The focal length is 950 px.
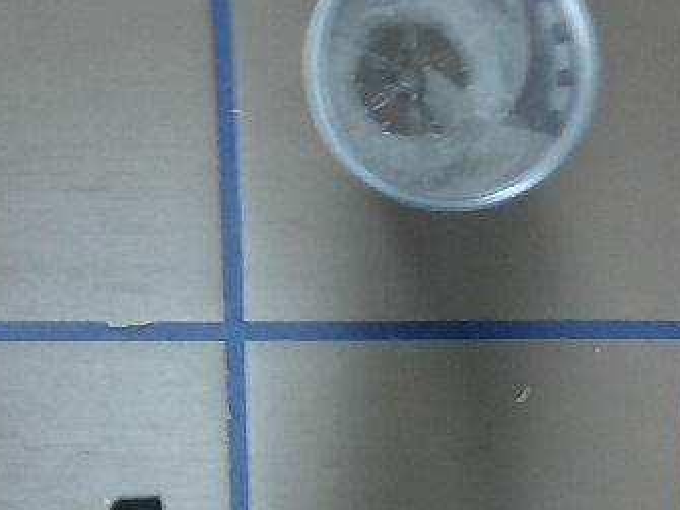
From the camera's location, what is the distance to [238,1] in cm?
44.6

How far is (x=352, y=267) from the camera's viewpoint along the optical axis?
46.9cm

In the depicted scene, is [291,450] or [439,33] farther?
[291,450]

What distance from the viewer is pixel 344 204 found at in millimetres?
463

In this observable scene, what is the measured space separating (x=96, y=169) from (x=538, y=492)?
277 mm

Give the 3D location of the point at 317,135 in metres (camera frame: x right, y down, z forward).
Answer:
(-0.011, -0.057, 0.458)

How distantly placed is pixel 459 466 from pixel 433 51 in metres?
0.210

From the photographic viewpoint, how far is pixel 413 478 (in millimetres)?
490

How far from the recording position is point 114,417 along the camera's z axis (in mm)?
485

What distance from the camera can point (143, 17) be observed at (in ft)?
1.468

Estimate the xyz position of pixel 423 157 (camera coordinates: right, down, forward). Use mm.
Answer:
(40, -47, 458)

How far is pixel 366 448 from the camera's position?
1.597ft

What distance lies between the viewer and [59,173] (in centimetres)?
46.2

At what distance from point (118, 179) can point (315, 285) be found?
0.107 metres

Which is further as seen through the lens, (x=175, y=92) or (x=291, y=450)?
(x=291, y=450)

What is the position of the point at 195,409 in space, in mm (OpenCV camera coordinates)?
(-73, 78, 484)

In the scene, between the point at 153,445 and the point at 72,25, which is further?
the point at 153,445

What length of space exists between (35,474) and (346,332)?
176 mm

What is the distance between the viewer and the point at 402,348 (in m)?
0.476

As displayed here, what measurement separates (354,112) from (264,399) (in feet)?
0.493

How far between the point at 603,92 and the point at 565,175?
4.3cm
